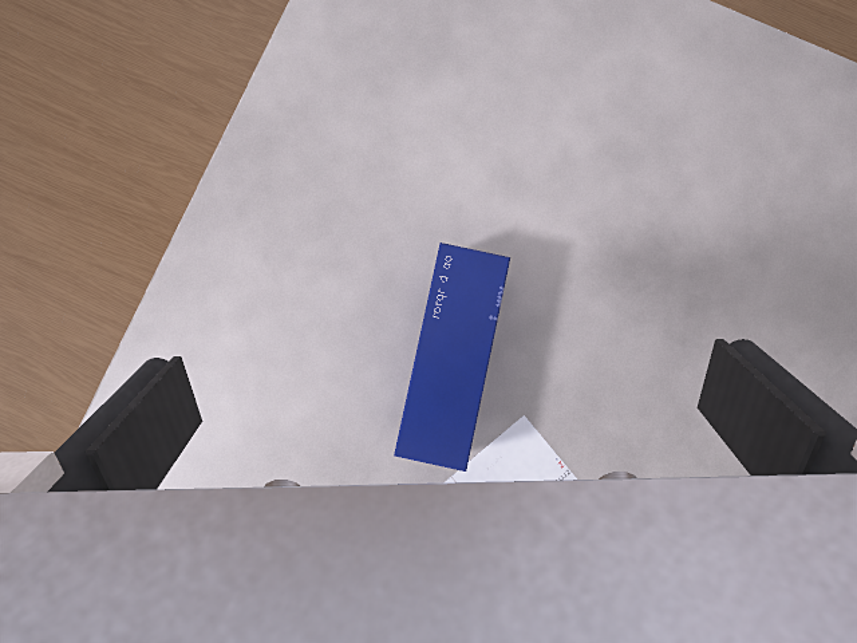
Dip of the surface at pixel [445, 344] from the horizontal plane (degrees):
0°
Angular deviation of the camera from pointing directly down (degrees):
4°
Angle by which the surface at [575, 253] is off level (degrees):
0°
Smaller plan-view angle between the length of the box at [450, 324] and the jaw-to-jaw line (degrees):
76°
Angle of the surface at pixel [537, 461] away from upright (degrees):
90°
